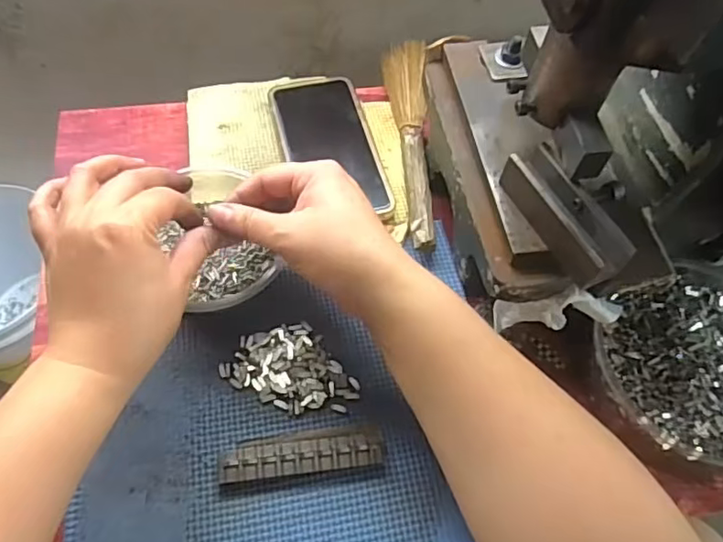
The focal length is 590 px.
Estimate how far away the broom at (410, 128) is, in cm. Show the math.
Endpoints: (405, 41), (413, 247)
Actual span ≈ 17.5 cm
Apparent span = √((413 - 405)² + (247 - 41)²) = 206 px
Depth = focal length · actual span / apparent span = 590 · 17.5 / 206 = 50.1 cm
